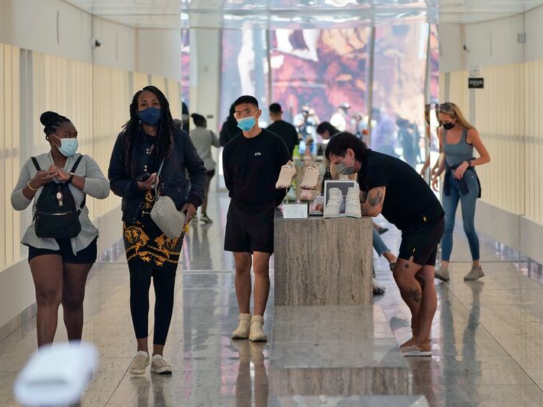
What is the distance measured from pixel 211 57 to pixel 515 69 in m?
10.8

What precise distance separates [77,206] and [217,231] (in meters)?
7.38

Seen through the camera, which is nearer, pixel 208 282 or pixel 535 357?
pixel 535 357

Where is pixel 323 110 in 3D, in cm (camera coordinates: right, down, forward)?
(116, -208, 2245)

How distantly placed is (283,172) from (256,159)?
323mm

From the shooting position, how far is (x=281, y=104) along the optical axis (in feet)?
72.6

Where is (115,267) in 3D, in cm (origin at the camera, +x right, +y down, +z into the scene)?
(-147, 60, 950)

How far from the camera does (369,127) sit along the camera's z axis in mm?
21851

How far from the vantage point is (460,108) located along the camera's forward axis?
32.5ft

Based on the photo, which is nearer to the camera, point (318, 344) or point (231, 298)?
point (318, 344)

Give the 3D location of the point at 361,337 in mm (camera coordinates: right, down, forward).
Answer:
(393, 586, 4393)

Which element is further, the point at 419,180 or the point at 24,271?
the point at 24,271

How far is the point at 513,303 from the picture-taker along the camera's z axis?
296 inches

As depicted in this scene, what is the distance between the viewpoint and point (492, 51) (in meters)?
9.69

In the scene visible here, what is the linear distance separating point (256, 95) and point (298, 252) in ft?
53.5

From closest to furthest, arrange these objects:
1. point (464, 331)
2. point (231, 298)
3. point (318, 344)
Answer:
1. point (318, 344)
2. point (464, 331)
3. point (231, 298)

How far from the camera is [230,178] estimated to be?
6.28 metres

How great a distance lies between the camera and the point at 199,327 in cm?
678

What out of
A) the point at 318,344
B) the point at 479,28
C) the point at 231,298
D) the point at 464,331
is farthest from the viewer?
the point at 479,28

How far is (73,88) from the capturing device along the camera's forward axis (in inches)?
366

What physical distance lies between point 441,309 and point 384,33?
1567 cm

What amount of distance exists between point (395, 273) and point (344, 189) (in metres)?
0.57

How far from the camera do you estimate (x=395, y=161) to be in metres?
5.36
